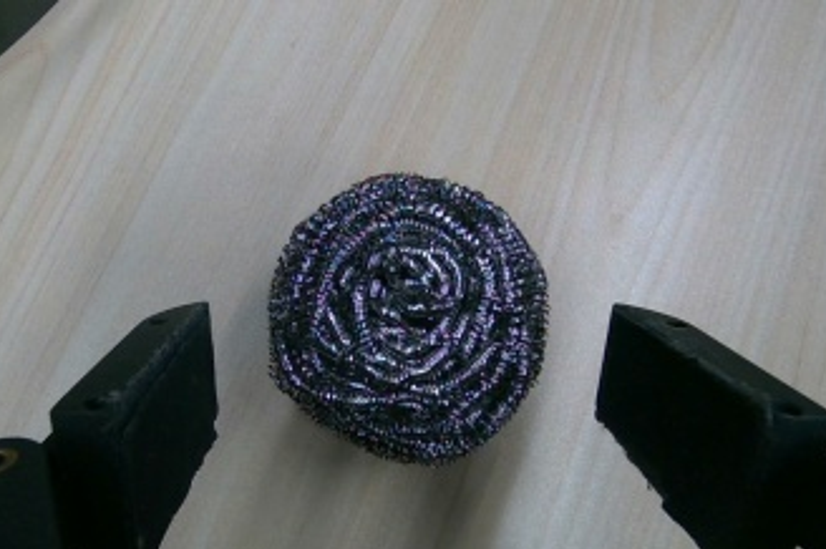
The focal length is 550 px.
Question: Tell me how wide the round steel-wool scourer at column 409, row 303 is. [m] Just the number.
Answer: 0.054

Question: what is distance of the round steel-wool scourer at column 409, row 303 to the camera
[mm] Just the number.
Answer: 102

